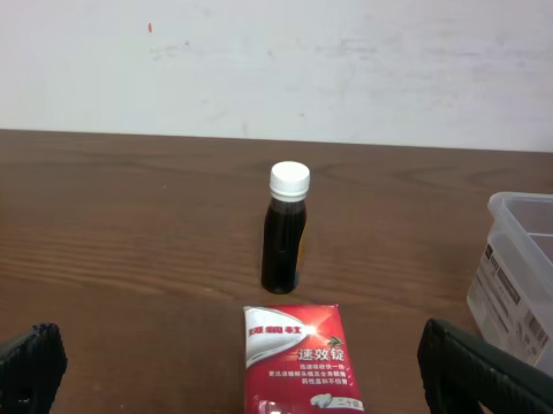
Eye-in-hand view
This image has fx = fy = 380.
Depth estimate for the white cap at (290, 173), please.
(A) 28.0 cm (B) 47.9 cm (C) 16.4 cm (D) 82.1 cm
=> A
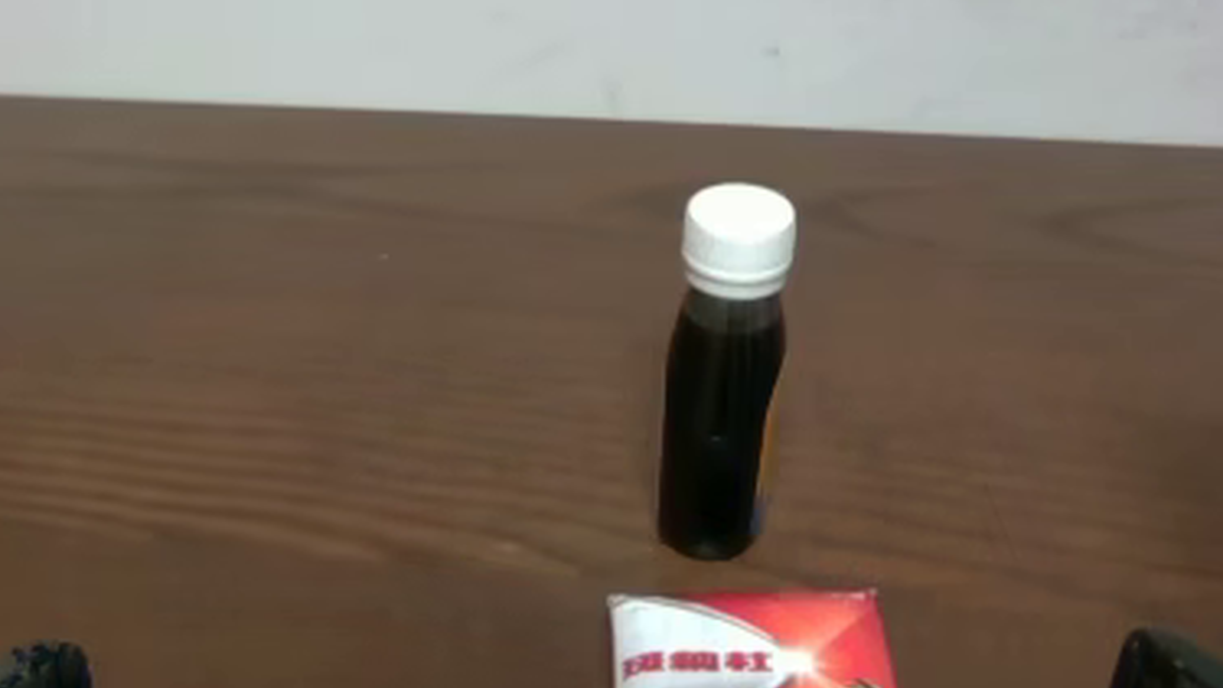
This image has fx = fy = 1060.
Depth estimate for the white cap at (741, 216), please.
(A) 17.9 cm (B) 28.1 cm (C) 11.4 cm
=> B
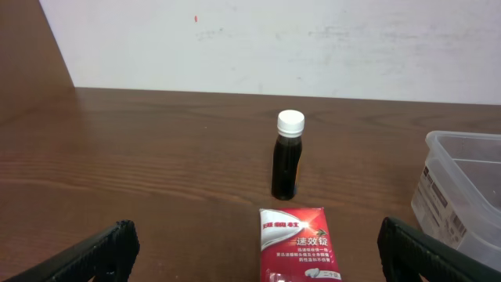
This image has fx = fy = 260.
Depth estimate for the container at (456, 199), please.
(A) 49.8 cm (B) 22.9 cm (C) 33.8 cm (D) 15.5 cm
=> B
